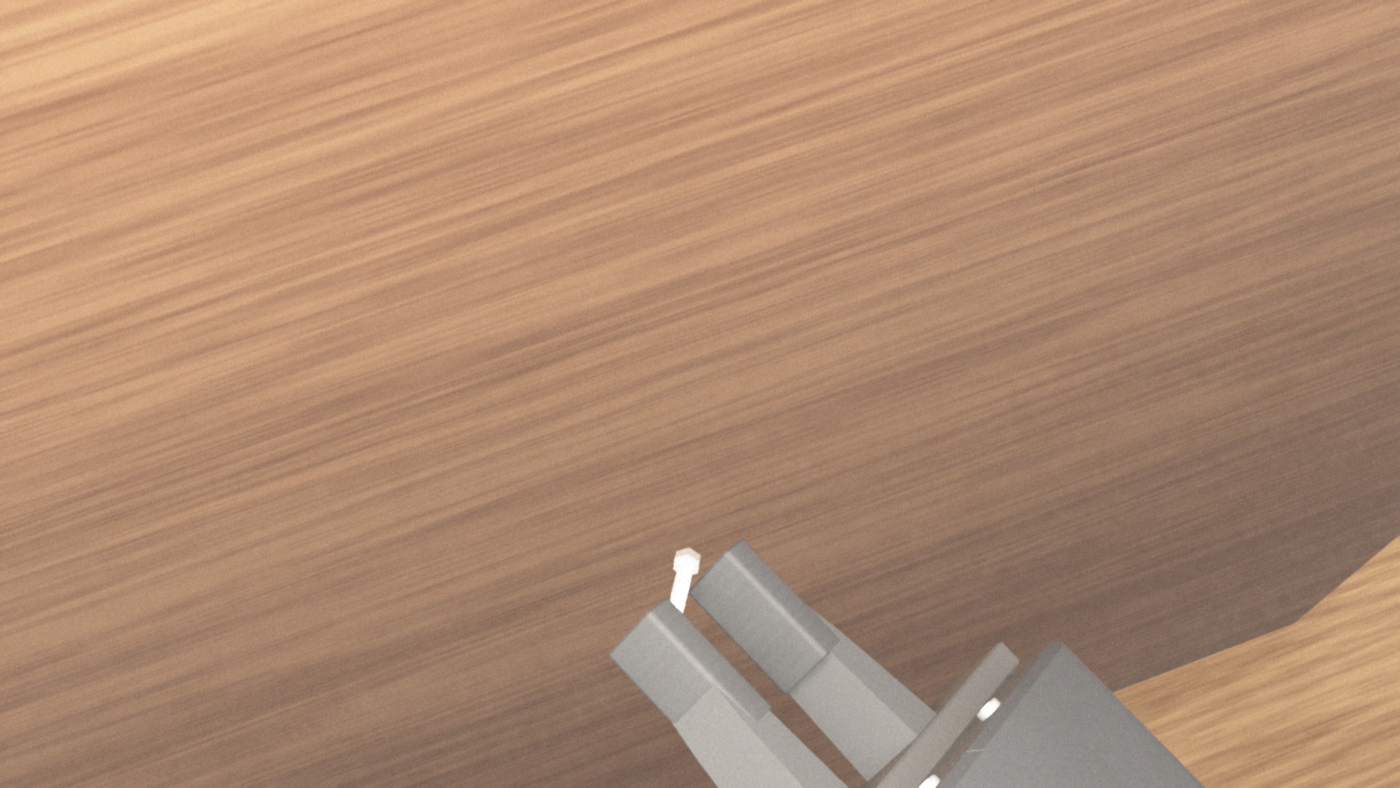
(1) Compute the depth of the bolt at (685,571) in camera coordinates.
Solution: 15.4 inches
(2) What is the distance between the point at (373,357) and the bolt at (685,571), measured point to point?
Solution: 4.1 inches
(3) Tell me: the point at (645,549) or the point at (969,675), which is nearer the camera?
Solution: The point at (969,675)
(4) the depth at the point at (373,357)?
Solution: 17.9 inches
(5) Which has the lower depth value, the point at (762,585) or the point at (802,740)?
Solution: The point at (762,585)
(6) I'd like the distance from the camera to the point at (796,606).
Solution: 15.6 inches
